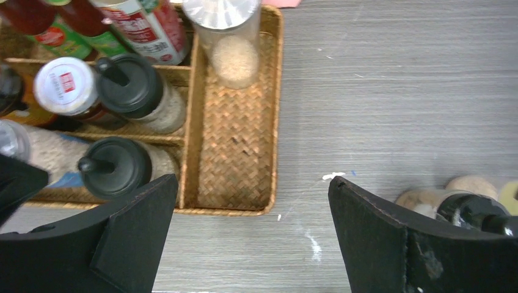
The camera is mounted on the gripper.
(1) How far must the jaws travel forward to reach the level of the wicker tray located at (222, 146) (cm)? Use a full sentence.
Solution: In the pointing direction, the distance still to close between the jaws and the wicker tray is 15.1 cm.
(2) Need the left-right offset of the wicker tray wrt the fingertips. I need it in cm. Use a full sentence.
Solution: The lateral offset of the wicker tray from the gripper fingertips is 4.2 cm left.
